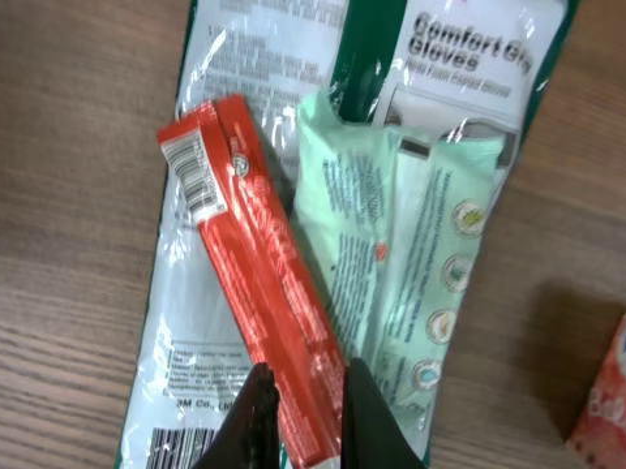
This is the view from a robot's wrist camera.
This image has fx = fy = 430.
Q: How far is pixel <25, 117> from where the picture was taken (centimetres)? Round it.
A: 16
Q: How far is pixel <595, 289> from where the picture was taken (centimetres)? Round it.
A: 19
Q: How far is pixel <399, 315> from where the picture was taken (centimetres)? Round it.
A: 14
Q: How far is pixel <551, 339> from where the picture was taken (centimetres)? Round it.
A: 19
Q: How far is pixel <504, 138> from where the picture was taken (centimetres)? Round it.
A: 16
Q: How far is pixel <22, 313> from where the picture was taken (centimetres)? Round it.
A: 18
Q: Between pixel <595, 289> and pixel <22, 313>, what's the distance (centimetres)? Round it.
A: 25
